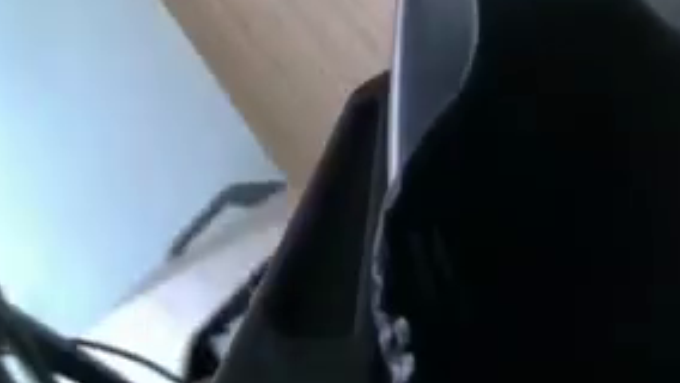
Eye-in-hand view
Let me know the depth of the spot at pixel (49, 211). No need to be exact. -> About 152 centimetres.
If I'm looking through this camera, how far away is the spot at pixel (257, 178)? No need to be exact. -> It's roughly 136 centimetres from the lens.
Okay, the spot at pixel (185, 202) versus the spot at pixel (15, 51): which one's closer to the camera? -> The spot at pixel (185, 202) is nearer the lens.
